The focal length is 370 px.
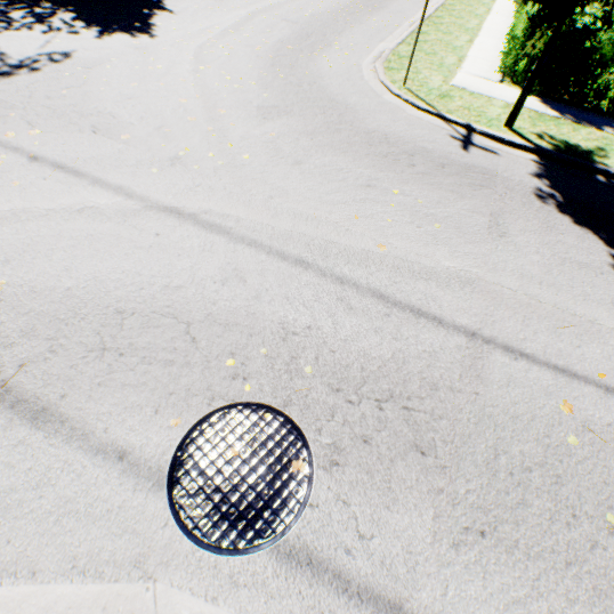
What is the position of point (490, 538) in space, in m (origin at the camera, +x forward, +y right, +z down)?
(2.86, 1.46, 1.83)

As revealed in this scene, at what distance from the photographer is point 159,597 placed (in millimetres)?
2492

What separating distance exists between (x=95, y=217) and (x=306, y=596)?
4.60 metres

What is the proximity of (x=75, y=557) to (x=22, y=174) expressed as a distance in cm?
484

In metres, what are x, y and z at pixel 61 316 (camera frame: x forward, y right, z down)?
(3.75, -2.43, 0.09)

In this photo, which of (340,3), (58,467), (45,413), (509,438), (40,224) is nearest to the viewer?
(58,467)

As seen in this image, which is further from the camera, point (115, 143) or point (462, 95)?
point (462, 95)

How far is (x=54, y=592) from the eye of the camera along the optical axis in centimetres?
247

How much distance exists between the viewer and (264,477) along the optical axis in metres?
3.00

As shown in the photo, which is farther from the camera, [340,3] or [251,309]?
[340,3]

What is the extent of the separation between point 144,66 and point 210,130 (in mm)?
2925

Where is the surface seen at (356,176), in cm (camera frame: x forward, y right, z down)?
(592, 83, -215)

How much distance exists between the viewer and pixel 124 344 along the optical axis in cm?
363

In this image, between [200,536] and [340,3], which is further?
[340,3]

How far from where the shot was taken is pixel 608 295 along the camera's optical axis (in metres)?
4.77

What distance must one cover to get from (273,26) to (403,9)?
6.63m

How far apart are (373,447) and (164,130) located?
19.4 feet

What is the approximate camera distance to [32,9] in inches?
353

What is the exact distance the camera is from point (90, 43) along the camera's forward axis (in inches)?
318

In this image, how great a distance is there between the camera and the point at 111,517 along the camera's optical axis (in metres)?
2.74

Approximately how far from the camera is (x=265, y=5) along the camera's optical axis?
11.7m

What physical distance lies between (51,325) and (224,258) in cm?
184

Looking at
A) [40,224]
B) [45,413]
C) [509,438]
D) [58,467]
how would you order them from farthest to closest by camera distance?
1. [40,224]
2. [509,438]
3. [45,413]
4. [58,467]
